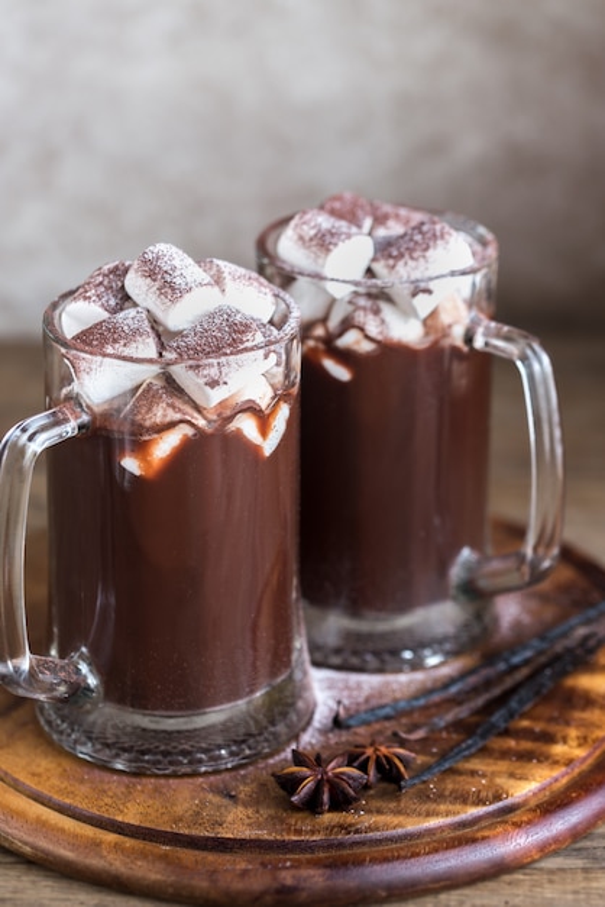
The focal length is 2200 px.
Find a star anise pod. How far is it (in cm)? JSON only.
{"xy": [320, 783], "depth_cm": 65.4}
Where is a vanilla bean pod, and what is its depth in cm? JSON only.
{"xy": [491, 690], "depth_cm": 72.2}
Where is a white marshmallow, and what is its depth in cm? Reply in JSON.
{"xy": [220, 355], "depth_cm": 62.8}
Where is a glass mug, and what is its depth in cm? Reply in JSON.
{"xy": [413, 462], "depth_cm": 73.0}
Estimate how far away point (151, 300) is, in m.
0.650
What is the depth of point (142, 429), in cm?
63.6
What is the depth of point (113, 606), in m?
0.663
